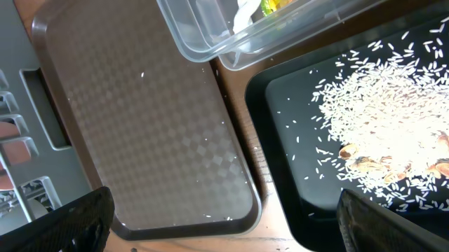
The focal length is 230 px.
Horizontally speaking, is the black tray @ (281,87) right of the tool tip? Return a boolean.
true

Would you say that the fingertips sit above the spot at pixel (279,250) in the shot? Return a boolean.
true

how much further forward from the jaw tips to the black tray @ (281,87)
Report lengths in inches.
approx. 6.3 inches

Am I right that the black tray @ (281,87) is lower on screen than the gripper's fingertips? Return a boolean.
false

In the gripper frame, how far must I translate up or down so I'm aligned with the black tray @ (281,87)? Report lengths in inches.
0.3 inches up

